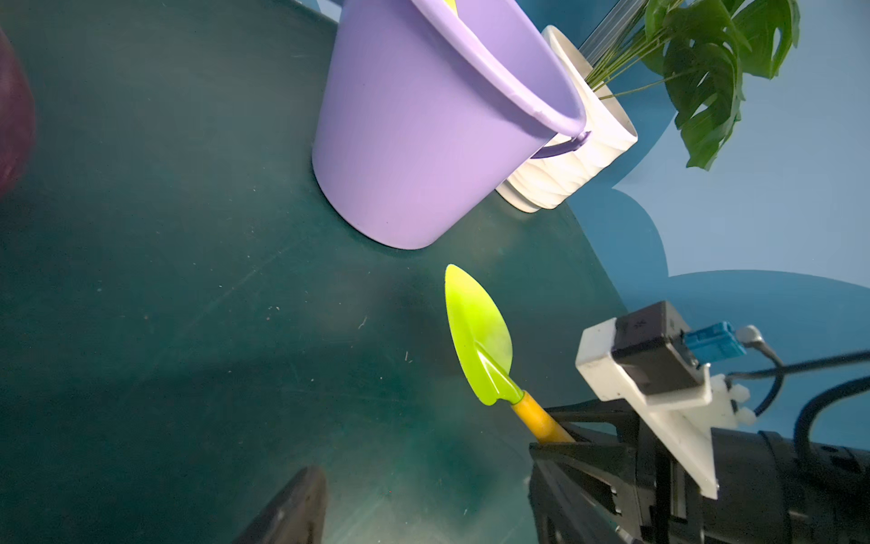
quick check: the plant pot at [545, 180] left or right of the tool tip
Right.
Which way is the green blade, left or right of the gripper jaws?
Right.
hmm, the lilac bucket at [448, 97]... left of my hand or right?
Right.
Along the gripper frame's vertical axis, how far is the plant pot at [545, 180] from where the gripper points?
Up 1.9 cm.
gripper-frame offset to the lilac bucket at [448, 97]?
Right 1.1 cm, up 10.1 cm and forward 14.3 cm.
